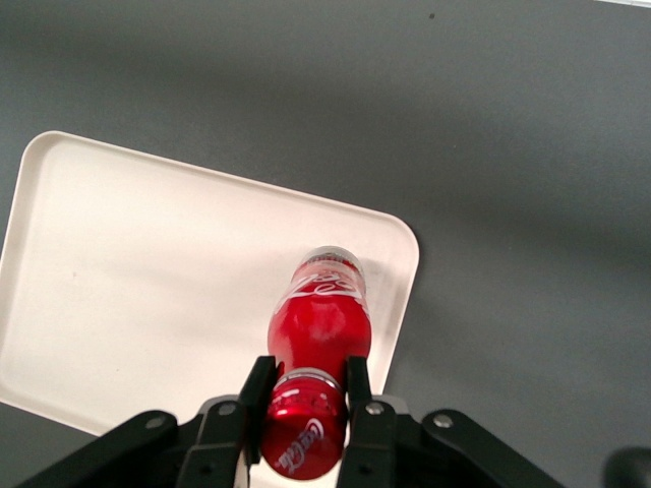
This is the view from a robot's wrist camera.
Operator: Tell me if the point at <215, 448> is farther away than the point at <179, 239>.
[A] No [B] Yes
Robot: A
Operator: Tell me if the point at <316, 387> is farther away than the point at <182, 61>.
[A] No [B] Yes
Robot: A
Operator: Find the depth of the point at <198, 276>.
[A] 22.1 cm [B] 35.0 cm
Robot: B
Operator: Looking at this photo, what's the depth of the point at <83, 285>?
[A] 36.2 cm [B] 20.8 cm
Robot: A
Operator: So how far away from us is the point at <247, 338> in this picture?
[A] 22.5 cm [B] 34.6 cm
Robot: B
